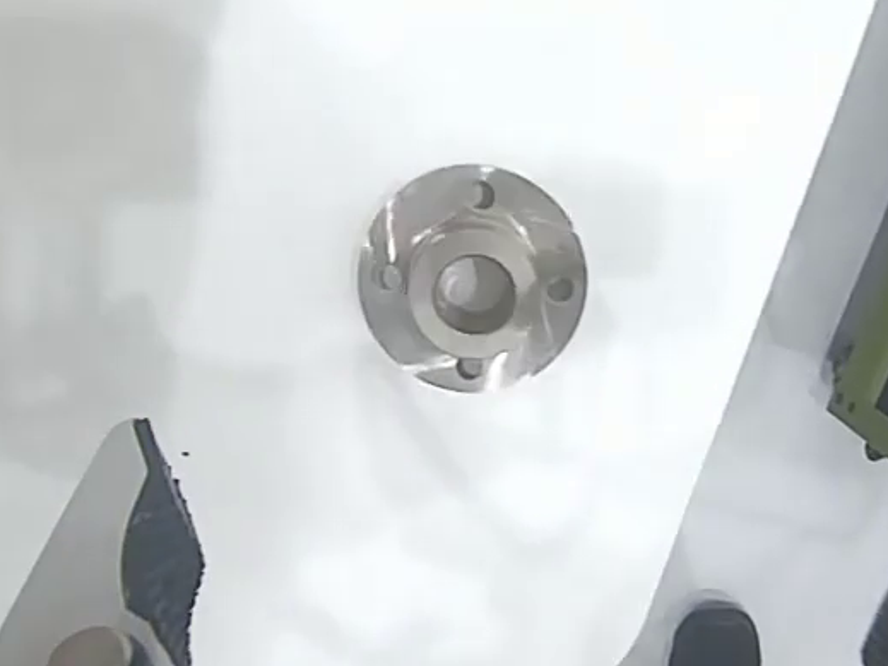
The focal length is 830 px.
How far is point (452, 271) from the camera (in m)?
0.20
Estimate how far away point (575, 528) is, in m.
0.24
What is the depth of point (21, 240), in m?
0.20
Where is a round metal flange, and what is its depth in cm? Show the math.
Location: (469, 264)
Endpoints: (363, 314), (579, 242)
Apparent span = sqrt((579 - 363)^2 + (314 - 242)^2) = 228 px
Actual span ≈ 5.7 cm
Depth = focal length * actual span / apparent span = 830 * 5.7 / 228 = 20.8 cm
